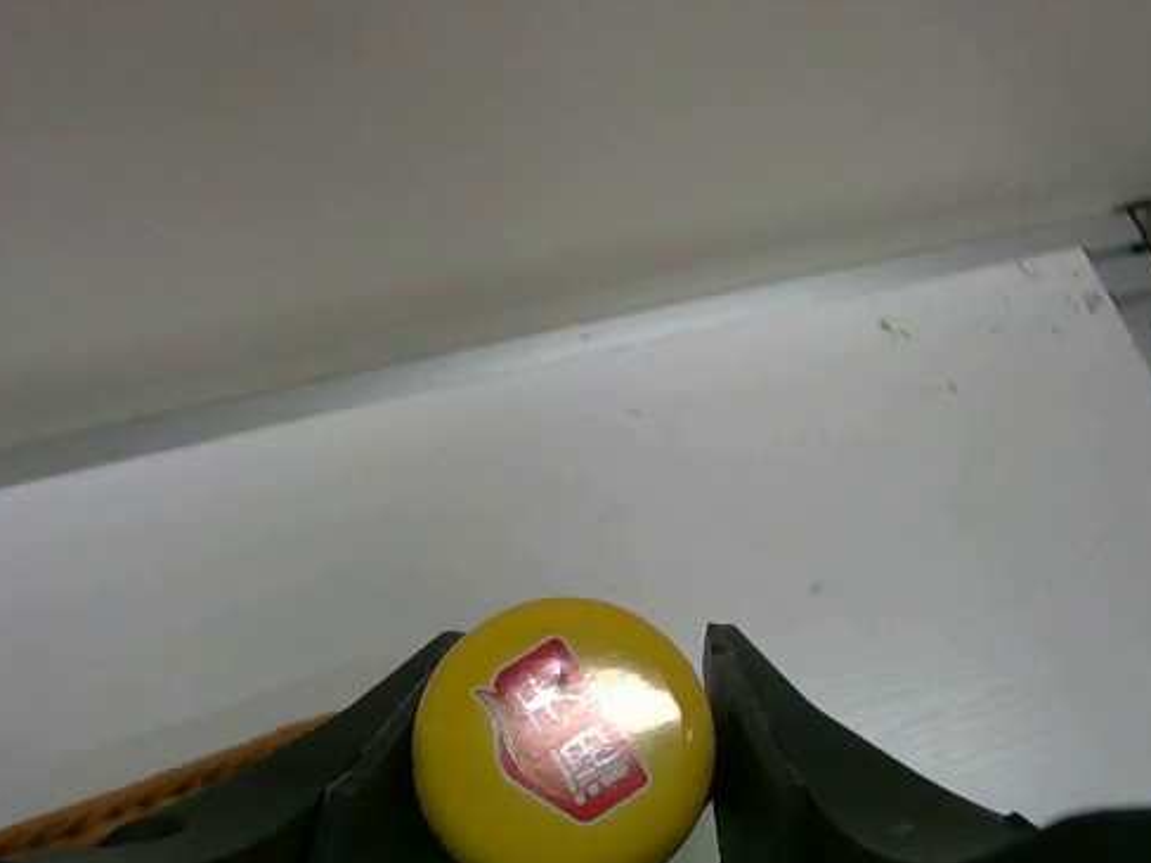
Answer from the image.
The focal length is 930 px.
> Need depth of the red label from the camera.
About 9.6 cm
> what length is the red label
About 1.9 cm
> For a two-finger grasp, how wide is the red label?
About 1.2 cm
